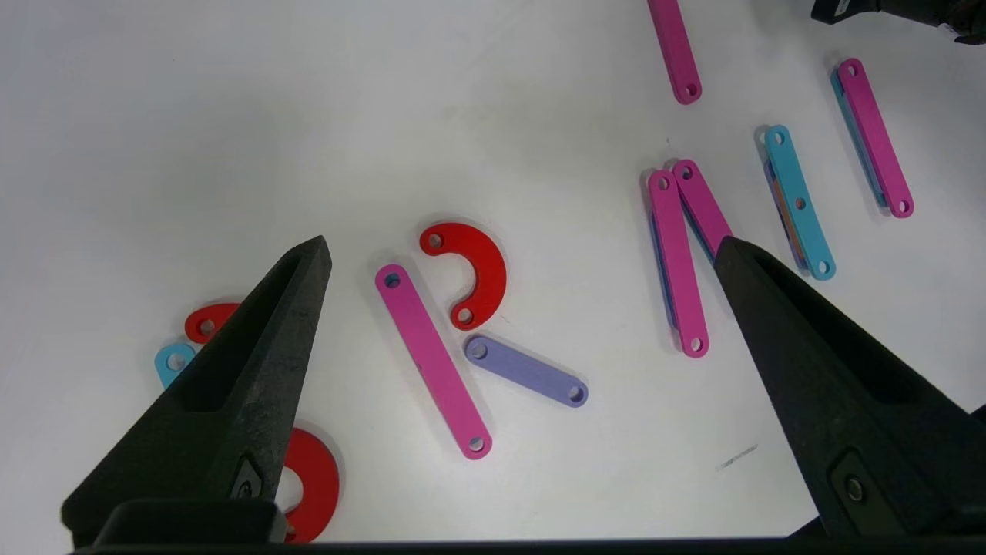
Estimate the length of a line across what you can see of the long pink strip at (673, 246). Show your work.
Actual size ≈ 12.9 cm
Edge pixels: (658, 170), (695, 356)
Apparent size = sqrt((695 - 658)^2 + (356 - 170)^2) = 190 px
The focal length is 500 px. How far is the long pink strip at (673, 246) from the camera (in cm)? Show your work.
Distance = focal length * actual size / apparent size = 500 * 12.9 / 190 = 33.9 cm
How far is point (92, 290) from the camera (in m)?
0.27
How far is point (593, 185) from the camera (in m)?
0.34
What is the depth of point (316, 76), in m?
0.30
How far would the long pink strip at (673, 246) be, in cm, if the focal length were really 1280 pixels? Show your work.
Distance = focal length * actual size / apparent size = 1280 * 12.9 / 190 = 86.9 cm
